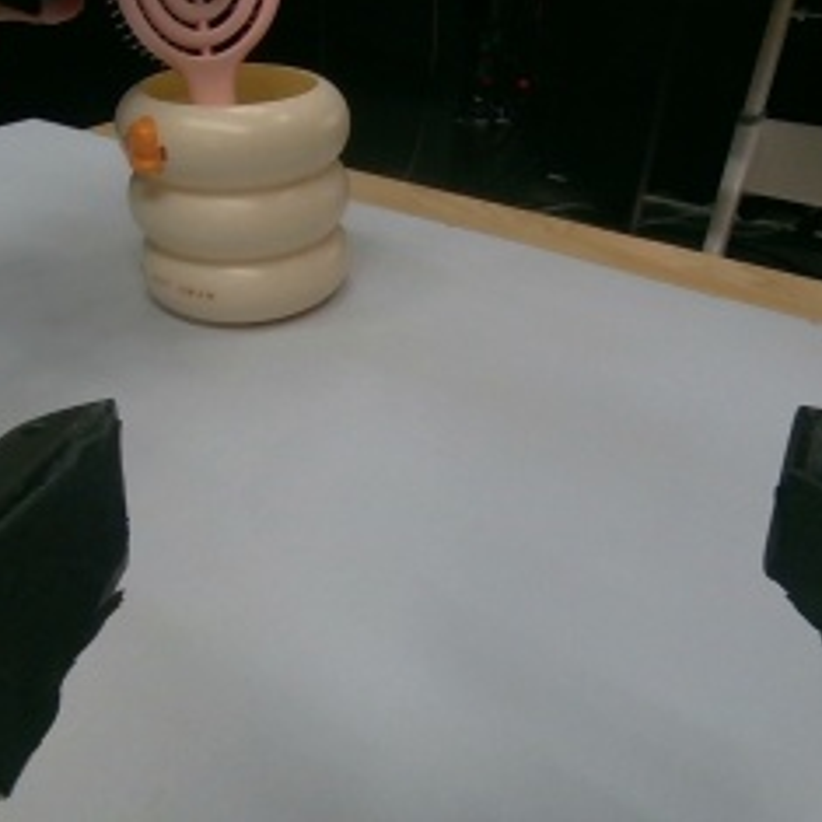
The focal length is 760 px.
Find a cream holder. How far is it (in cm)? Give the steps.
Position in the image: (239, 187)
Edge pixels: (131, 204), (347, 185)
Size in the image = √((347 - 131)² + (204 - 185)²) = 217 px
Physical size ≈ 9.6 cm
Distance from the camera = focal length × physical size / size in the image = 760 × 9.6 / 217 = 33.6 cm
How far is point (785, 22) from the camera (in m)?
1.368
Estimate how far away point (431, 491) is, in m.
0.265
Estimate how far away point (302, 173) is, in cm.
32.3
